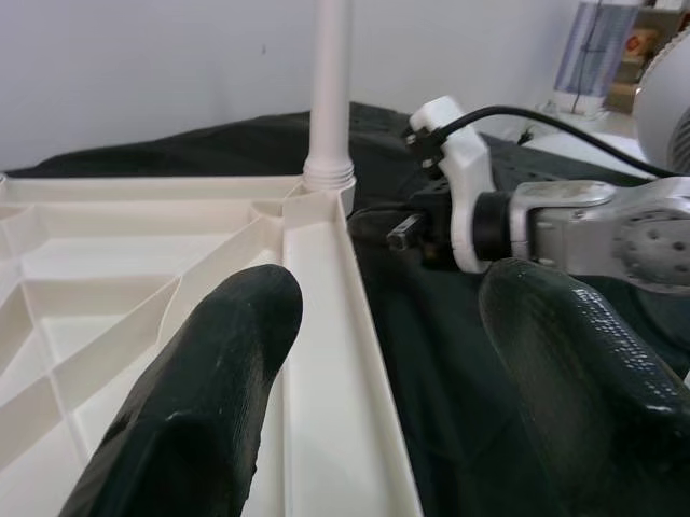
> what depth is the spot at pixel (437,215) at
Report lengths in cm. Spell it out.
Thirty-two centimetres.
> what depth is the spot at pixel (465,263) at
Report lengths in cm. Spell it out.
Thirty centimetres.
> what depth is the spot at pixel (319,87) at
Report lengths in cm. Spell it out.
Thirty-nine centimetres.
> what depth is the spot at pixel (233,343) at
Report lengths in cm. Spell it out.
Seven centimetres.
